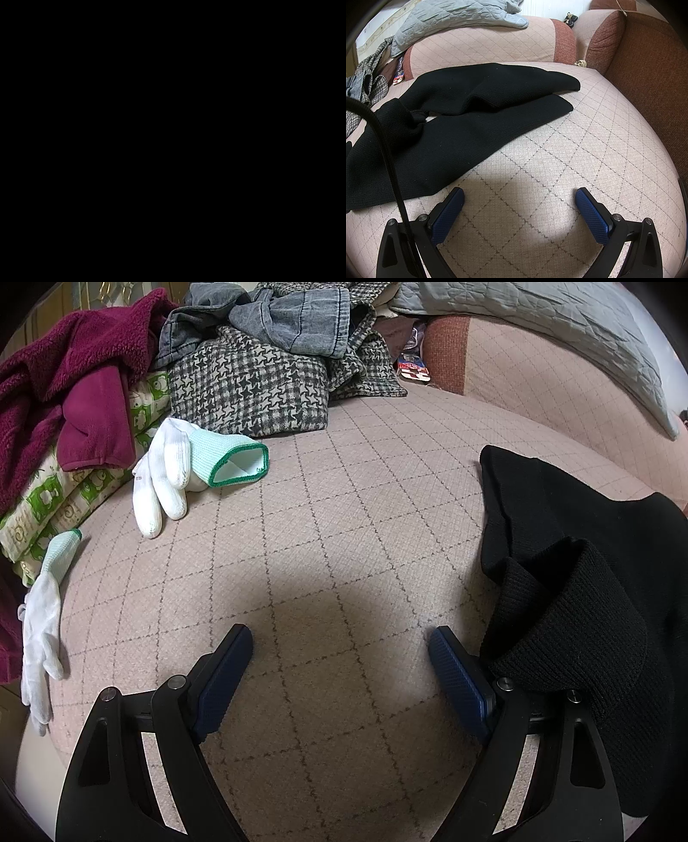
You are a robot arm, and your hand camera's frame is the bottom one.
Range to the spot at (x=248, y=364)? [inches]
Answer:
8.8 inches
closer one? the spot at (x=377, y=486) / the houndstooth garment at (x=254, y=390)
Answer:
The spot at (x=377, y=486)
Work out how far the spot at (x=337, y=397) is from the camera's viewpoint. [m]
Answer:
0.314 metres
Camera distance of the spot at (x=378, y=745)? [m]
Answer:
0.086 metres
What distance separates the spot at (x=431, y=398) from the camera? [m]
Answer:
0.343 metres
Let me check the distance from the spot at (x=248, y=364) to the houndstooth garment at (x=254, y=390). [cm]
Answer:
3.6 centimetres
